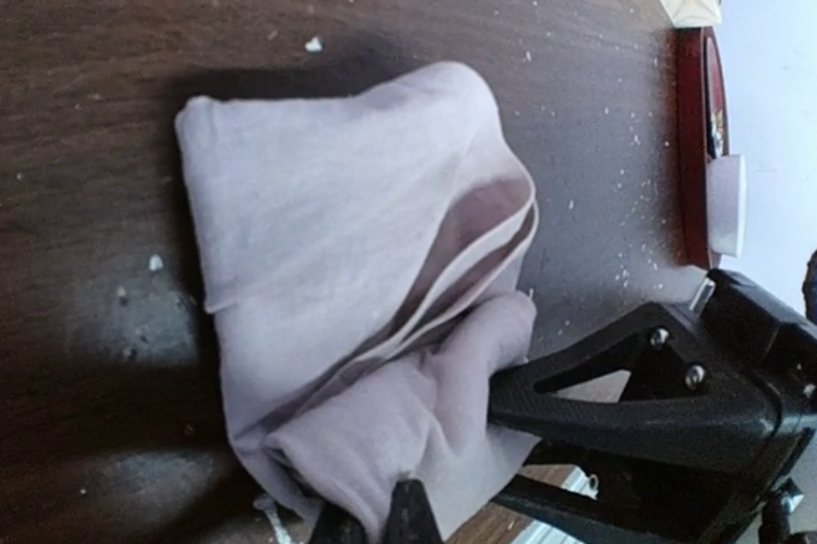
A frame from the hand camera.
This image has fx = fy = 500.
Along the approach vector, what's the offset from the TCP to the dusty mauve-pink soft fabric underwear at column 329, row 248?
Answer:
0.024 meters
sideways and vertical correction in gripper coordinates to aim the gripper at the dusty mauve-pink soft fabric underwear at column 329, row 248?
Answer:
left 0.010 meters, up 0.046 meters
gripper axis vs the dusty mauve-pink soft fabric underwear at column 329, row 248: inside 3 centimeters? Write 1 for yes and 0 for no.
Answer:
0
